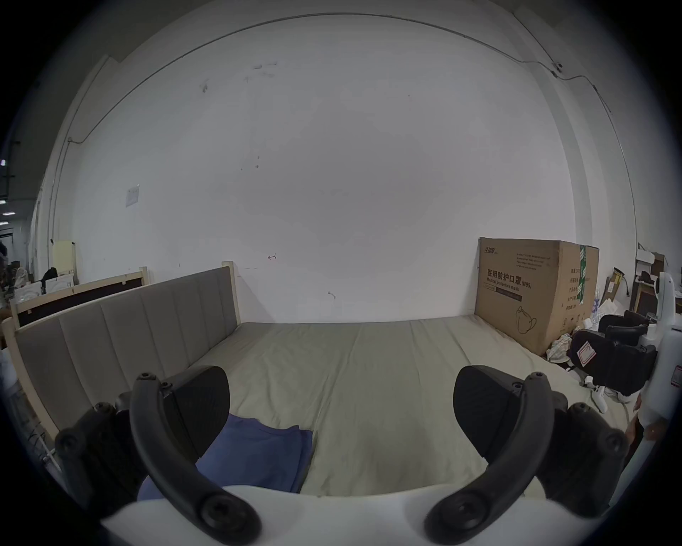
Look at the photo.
Now determine: the surface at (480, 373) or the surface at (361, 287), which is farther from the camera? The surface at (361, 287).
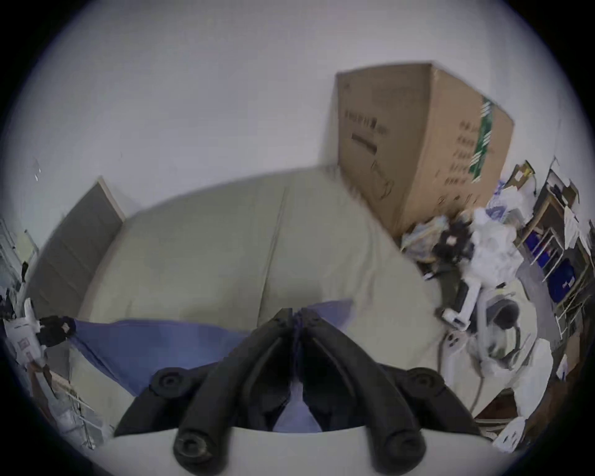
Now determine: the surface at (253, 229) or the surface at (403, 351), which is farther from the camera? The surface at (253, 229).
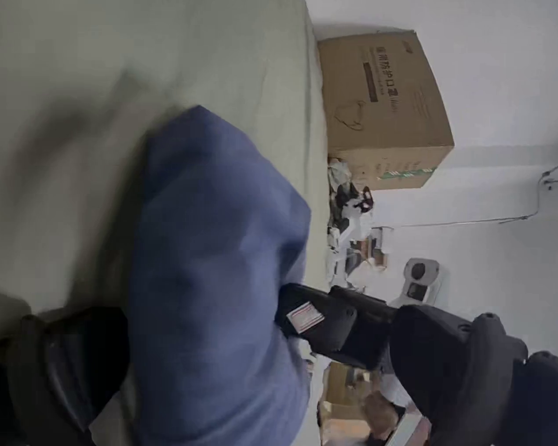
Now determine: the surface at (371, 63) or the surface at (285, 138), which is farther from the camera? The surface at (371, 63).
